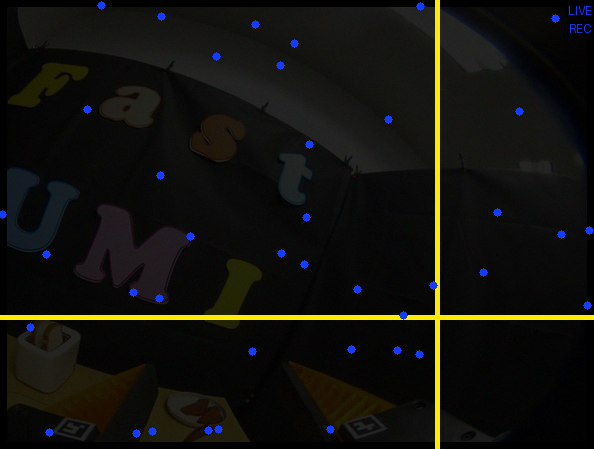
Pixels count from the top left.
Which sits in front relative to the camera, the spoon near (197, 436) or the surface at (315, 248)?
the spoon near (197, 436)

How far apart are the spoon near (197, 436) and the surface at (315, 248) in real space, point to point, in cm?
about 102.5 centimeters

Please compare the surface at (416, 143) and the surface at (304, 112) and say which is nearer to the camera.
the surface at (304, 112)

